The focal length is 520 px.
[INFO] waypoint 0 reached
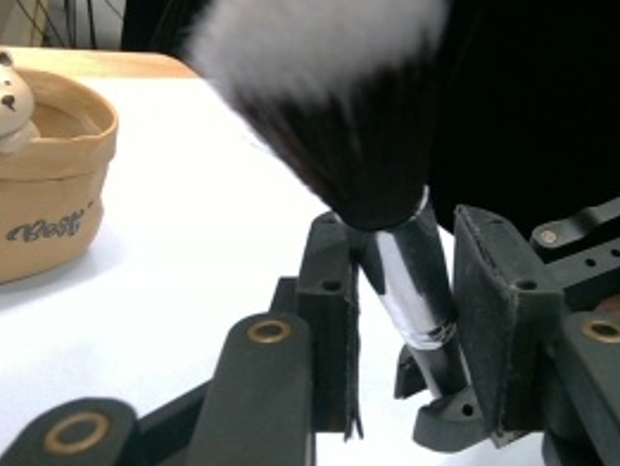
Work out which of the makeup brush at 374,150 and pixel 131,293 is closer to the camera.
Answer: The makeup brush at 374,150
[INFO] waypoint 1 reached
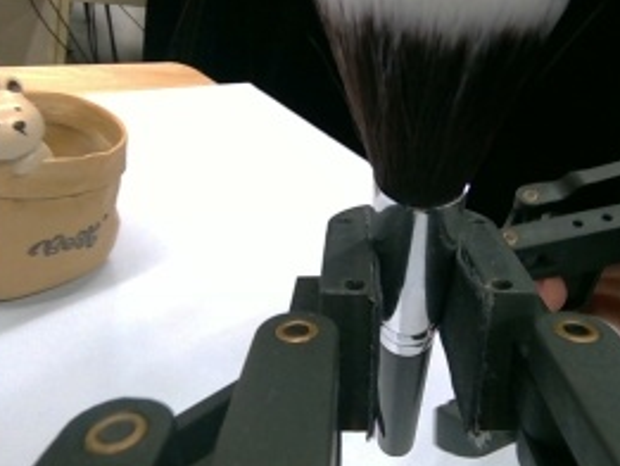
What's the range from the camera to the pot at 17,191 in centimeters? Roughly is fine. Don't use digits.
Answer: Twenty-two centimetres
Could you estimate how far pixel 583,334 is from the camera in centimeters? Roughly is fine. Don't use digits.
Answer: Seven centimetres
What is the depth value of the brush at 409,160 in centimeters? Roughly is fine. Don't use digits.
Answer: Eight centimetres
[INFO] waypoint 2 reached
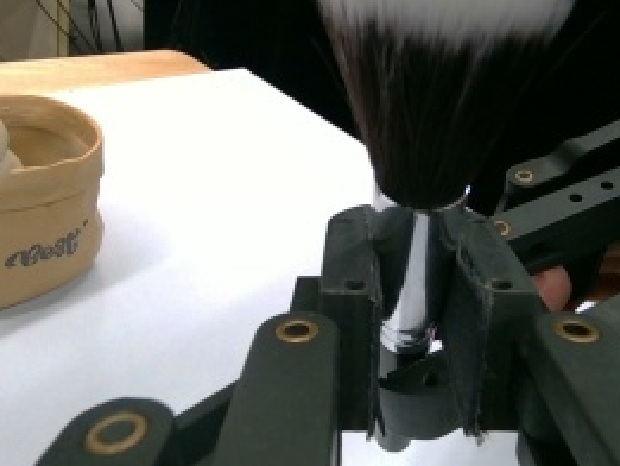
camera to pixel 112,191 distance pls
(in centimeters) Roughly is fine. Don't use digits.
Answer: Thirty-five centimetres
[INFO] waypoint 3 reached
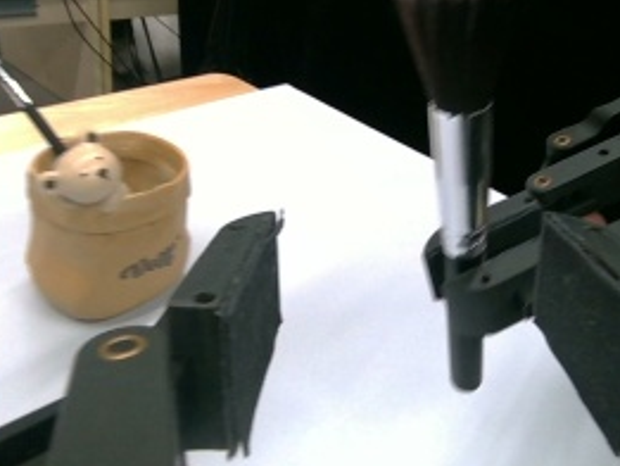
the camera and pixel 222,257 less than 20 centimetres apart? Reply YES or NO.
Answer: YES
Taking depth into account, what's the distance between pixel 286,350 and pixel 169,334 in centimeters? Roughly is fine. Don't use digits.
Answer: Twenty-three centimetres
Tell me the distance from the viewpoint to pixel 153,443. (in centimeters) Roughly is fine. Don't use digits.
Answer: Six centimetres
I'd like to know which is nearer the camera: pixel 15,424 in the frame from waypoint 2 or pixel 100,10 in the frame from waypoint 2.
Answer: Pixel 15,424 in the frame from waypoint 2
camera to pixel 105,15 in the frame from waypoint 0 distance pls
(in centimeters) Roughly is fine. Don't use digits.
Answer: One hundred seventy-two centimetres
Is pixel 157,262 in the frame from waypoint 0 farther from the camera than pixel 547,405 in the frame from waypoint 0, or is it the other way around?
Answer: Pixel 157,262 in the frame from waypoint 0
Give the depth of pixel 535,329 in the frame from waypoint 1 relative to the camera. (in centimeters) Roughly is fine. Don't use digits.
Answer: Seven centimetres
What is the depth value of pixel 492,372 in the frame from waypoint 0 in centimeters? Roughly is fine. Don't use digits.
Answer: Eight centimetres
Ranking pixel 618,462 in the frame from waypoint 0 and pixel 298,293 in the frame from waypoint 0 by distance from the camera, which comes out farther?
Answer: Pixel 298,293 in the frame from waypoint 0
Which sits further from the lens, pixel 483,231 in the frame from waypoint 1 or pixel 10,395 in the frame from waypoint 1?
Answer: Pixel 10,395 in the frame from waypoint 1
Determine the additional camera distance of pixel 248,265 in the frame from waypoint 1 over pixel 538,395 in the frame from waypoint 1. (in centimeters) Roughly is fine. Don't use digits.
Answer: Twenty-six centimetres
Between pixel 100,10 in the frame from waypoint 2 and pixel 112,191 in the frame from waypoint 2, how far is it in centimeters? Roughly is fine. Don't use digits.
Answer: One hundred fifty-five centimetres
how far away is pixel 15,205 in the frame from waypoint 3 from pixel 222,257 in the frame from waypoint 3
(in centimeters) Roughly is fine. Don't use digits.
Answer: Thirty-two centimetres
